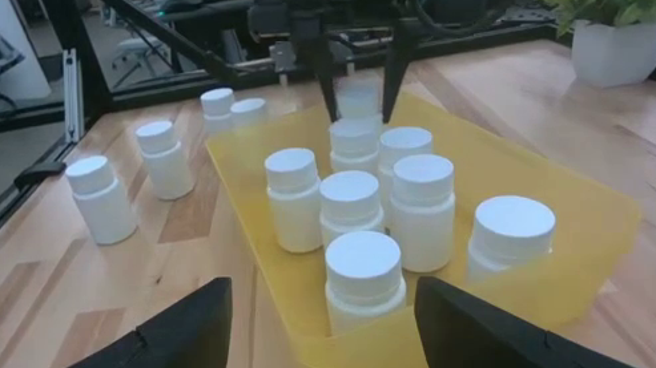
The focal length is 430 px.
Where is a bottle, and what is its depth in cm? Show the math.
Pixel: (422, 189)
Endpoints: (391, 213), (454, 213)
Apparent size = 454 - 391 = 63 px
True size ~ 3.8 cm
Depth = focal length * true size / apparent size = 430 * 3.8 / 63 = 25.9 cm
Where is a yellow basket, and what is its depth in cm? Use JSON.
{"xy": [363, 364], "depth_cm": 19.6}
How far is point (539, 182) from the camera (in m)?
0.266
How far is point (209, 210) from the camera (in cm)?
40.5
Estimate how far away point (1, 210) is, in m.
0.478
